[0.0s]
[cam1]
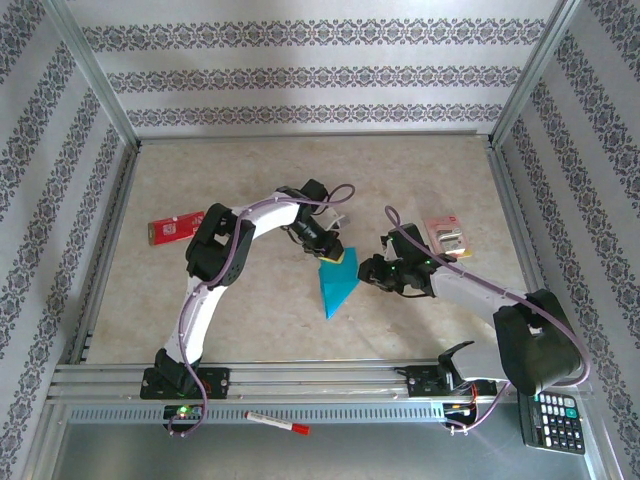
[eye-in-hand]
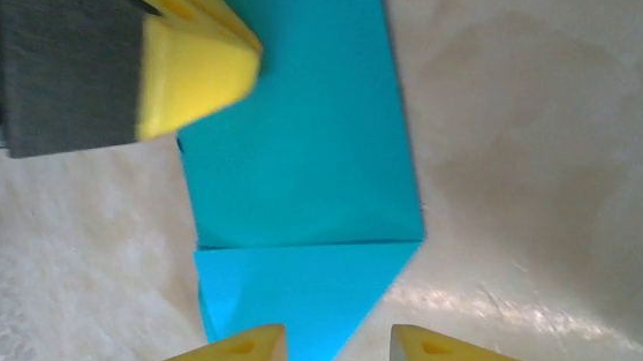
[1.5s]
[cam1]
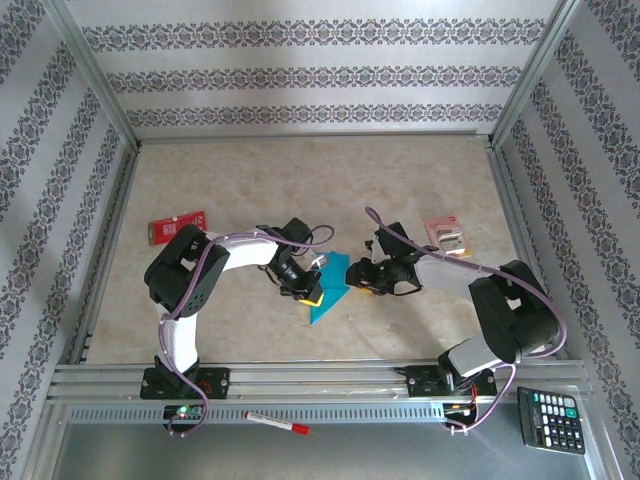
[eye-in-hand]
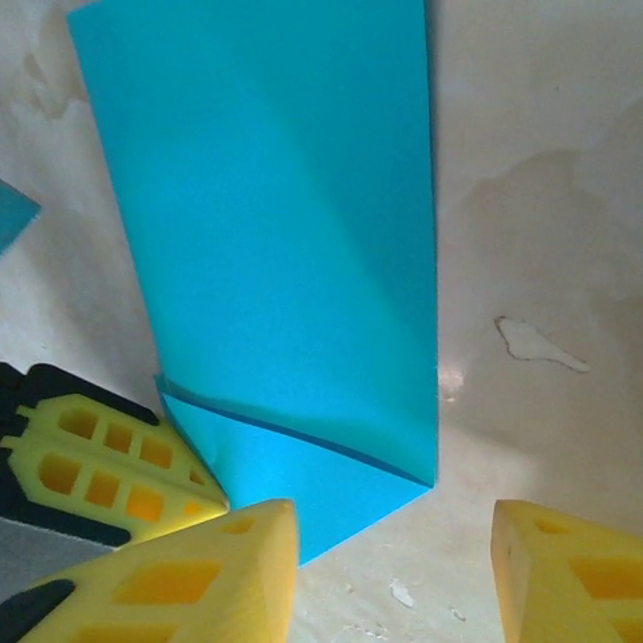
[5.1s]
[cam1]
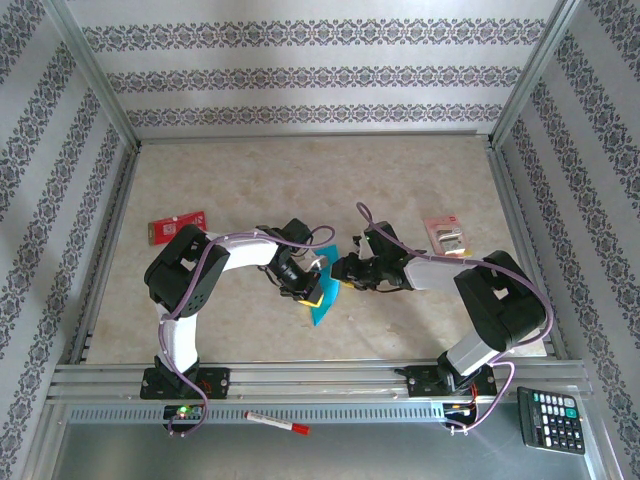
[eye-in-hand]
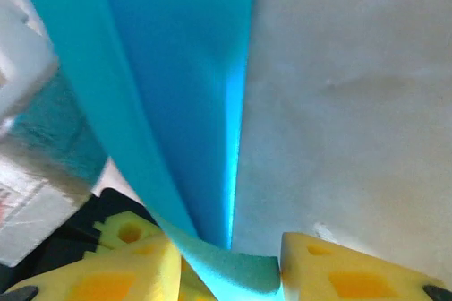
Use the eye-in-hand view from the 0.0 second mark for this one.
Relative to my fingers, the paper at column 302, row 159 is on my left.
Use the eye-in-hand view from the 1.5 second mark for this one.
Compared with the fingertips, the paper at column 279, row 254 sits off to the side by 2.6 centimeters left.
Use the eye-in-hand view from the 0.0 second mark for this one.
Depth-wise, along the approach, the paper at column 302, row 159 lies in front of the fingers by 6.5 centimeters.
